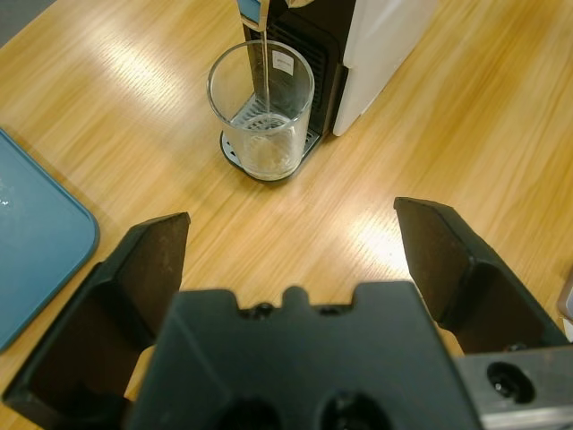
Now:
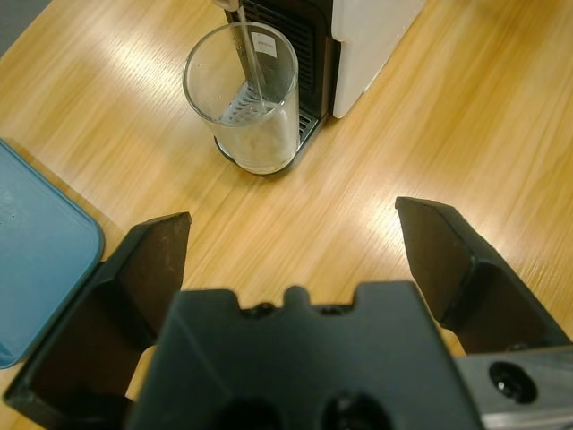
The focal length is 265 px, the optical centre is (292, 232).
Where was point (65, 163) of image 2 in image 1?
[64, 155]
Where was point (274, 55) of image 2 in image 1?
[290, 72]
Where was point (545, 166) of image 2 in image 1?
[518, 193]
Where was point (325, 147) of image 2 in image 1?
[323, 161]
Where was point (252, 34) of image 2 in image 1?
[273, 52]
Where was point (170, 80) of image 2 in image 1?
[178, 85]
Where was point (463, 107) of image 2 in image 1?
[448, 135]
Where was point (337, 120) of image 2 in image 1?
[336, 137]
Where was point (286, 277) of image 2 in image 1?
[280, 281]
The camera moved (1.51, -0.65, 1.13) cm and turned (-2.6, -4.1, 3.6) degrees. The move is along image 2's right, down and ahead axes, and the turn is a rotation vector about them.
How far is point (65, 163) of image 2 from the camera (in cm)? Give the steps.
In image 1: (64, 155)
Lens distortion: small
With the camera's turn undone = (64, 155) rotated by (2.6, 4.1, -3.6) degrees = (88, 160)
Shift in x = 88 - 65 = 23 px
Pixels from centre = 88 - 292 = -204 px
Depth = (focal length · move right - pixels from centre · move ahead) / shift = (265 · 1.51 - (-204) · 1.13) / 23 = (400.15 - (-230.52)) / 23 = 630.67 / 23 = 27.4 cm
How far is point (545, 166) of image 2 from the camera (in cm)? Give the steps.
In image 1: (518, 193)
Lens distortion: small
With the camera's turn undone = (518, 193) rotated by (2.6, 4.1, -3.6) degrees = (552, 162)
Shift in x = 552 - 545 = 7 px, too small to triangulate
Estimated depth ≈ 24.8 cm
